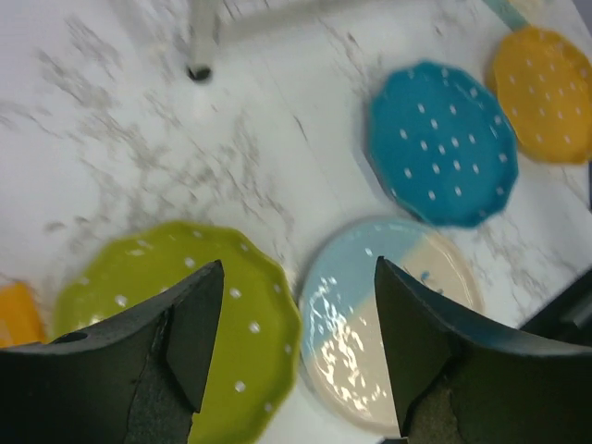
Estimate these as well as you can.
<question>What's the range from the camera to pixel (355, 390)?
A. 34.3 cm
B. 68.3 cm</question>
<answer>A</answer>
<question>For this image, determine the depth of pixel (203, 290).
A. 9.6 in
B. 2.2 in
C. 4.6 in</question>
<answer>C</answer>
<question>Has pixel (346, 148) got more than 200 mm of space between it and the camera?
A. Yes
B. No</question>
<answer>A</answer>
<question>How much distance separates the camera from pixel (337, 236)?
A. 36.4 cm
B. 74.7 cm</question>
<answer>A</answer>
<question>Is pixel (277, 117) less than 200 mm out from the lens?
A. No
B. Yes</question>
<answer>A</answer>
